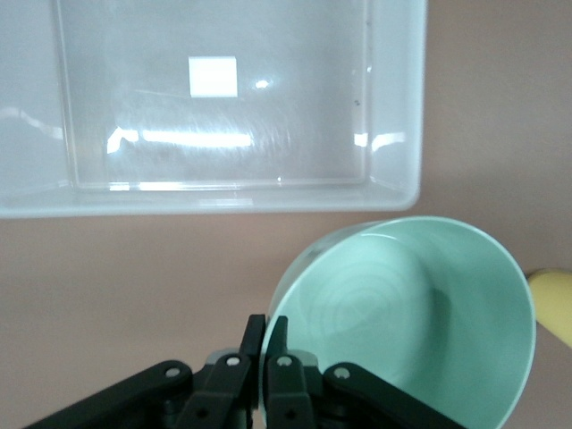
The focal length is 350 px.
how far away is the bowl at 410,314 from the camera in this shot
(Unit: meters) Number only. 0.195
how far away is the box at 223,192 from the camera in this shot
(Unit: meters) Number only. 0.346
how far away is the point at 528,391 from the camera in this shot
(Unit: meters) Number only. 0.398
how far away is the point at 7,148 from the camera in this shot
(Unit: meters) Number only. 0.273
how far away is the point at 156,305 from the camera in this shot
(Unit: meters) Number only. 0.364
